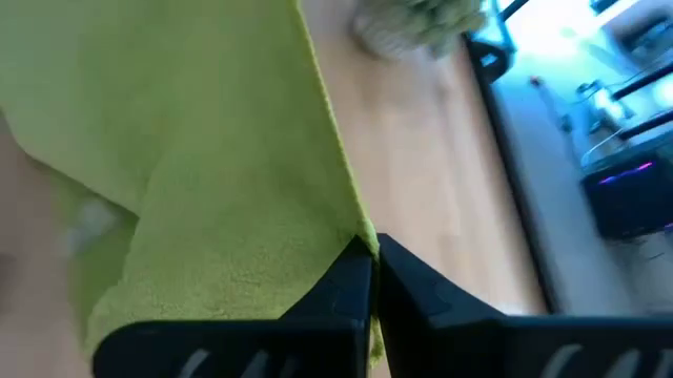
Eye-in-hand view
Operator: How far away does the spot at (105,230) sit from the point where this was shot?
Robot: About 8.1 inches.
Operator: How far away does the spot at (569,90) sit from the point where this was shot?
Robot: About 109.9 inches.
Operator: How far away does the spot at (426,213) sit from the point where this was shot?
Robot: About 13.8 inches.
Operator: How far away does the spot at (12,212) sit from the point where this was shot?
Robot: About 7.4 inches.
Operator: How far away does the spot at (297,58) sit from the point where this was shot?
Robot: About 5.2 inches.
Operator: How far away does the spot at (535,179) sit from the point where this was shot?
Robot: About 82.5 inches.
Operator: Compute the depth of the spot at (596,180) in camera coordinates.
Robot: About 91.1 inches.
